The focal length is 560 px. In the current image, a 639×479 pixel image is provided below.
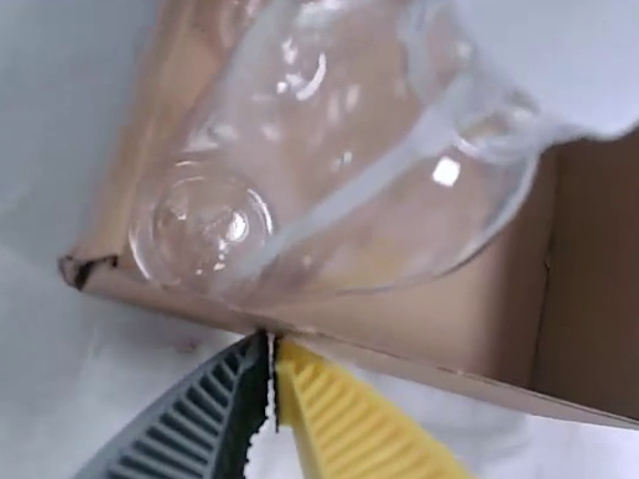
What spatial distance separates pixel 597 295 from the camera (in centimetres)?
18.6

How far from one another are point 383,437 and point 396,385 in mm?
82

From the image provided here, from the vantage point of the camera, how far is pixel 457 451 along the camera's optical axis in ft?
0.604

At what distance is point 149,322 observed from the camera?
14.9 centimetres

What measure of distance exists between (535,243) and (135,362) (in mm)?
153

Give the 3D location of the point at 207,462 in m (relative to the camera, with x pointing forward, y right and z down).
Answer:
(0.091, -0.018, 0.037)

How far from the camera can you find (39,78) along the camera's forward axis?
15.2cm

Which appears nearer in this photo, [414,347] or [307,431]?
[307,431]

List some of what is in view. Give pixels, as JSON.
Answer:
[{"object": "box wall", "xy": [414, 350]}]

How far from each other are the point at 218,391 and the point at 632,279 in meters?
0.136

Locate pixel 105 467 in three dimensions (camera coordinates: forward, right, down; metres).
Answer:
(0.087, -0.034, 0.036)

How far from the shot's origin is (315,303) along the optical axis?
17.1 centimetres

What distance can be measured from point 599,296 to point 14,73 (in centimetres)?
18.7

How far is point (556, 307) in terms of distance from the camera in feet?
0.663

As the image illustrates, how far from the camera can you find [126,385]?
14.3 centimetres

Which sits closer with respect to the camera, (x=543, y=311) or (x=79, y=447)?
(x=79, y=447)

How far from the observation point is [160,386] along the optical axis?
5.76 inches
